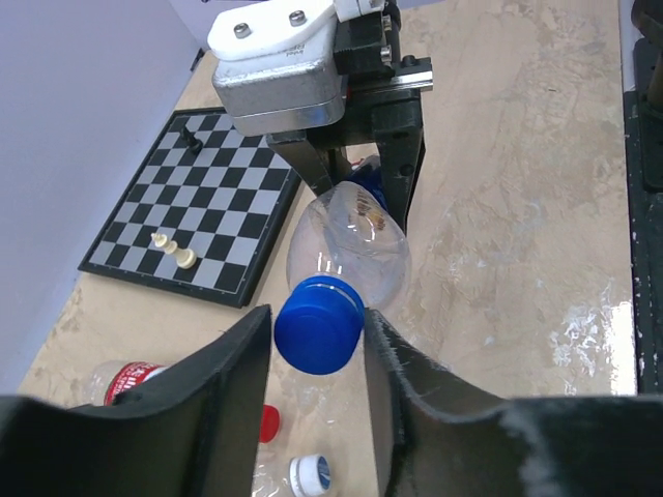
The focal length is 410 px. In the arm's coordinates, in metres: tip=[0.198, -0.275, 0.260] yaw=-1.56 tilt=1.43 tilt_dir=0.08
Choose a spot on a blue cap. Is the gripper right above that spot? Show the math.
Blue cap: pixel (318, 325)
Going straight down, the gripper lands at: (315, 318)
Gap right in the image ≈ 0.006 m
Gap up in the image ≈ -0.008 m
Image right, in the arm's axes = (cos(yaw), sin(yaw)) = (cos(-1.56), sin(-1.56)) = (0.011, -1.000)
Image up, in the arm's axes = (-sin(yaw), cos(yaw)) = (1.000, 0.011)
Move = gap right × image right + gap up × image up = 0.006 × (0.011, -1.000) + (-0.008) × (1.000, 0.011) = (-0.008, -0.006) m
New position = tip + move = (0.198, -0.275) + (-0.008, -0.006) = (0.190, -0.281) m
Distance to move = √((-0.008)² + (-0.006)²) = 0.010 m
Lined up (within 0.02 m)? 0.010 < 0.02, so yes
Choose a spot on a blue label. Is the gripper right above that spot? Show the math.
Blue label: pixel (323, 468)
Going straight down, the gripper lands at: (315, 318)
Gap right in the image ≈ -0.092 m
Gap up in the image ≈ -0.031 m
Image right, in the arm's axes = (cos(yaw), sin(yaw)) = (cos(-1.56), sin(-1.56)) = (0.011, -1.000)
Image up, in the arm's axes = (-sin(yaw), cos(yaw)) = (1.000, 0.011)
Move = gap right × image right + gap up × image up = -0.092 × (0.011, -1.000) + (-0.031) × (1.000, 0.011) = (-0.032, 0.092) m
New position = tip + move = (0.198, -0.275) + (-0.032, 0.092) = (0.166, -0.183) m
Distance to move = √((-0.032)² + 0.092²) = 0.097 m
Lined up (within 0.02 m)? 0.097 ≥ 0.02, so no
